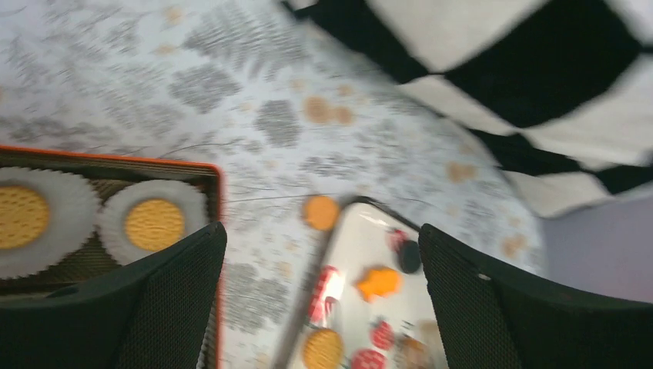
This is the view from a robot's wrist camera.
Input: If the white paper cup at [66, 191] is the target, which direction of camera turn would worsen the aim, right or left? Answer in JSON.
Output: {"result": "right"}
Input: To approach the white paper cup at [66, 191] from its side facing toward the gripper, should you come in from the left or right, in the camera's view? Answer in JSON.
Output: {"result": "right"}
